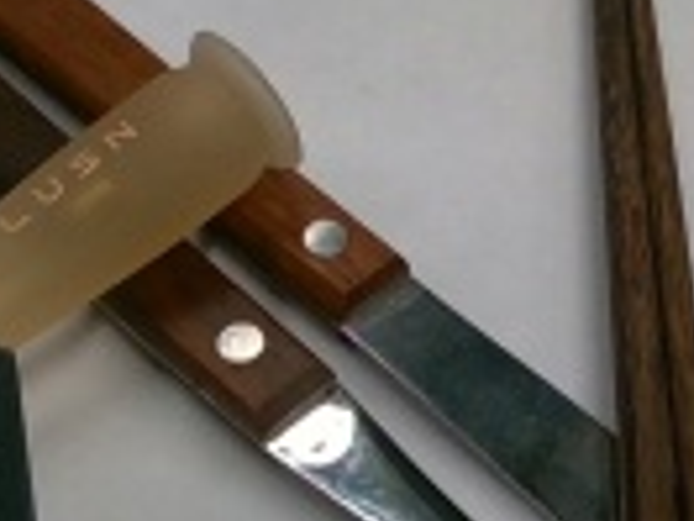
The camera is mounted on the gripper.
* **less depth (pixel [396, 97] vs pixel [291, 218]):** Pixel [291, 218]
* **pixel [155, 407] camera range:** 15 centimetres
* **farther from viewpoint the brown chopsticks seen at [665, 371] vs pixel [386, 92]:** Pixel [386, 92]
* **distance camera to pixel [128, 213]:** 14 centimetres
